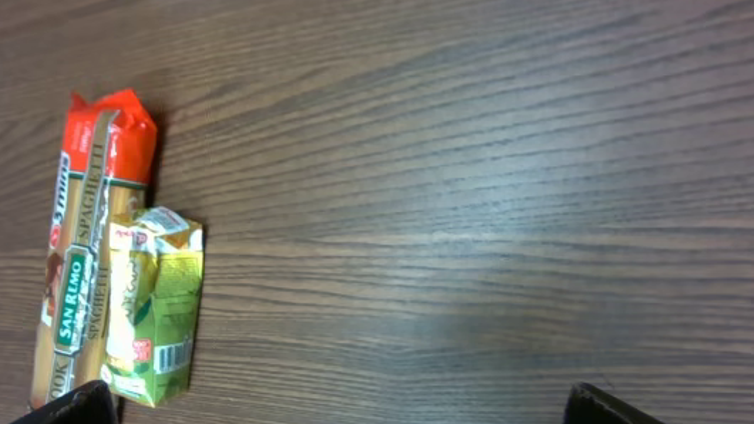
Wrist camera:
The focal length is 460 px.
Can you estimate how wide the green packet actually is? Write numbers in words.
six centimetres
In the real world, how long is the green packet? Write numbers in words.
fourteen centimetres
